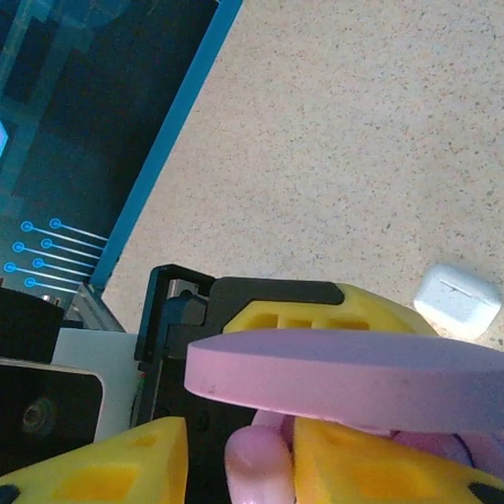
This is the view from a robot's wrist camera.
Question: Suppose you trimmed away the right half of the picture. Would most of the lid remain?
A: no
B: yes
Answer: A

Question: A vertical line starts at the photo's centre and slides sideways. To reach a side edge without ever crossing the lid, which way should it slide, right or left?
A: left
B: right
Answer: A

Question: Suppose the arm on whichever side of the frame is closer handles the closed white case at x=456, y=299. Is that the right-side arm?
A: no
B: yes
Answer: B

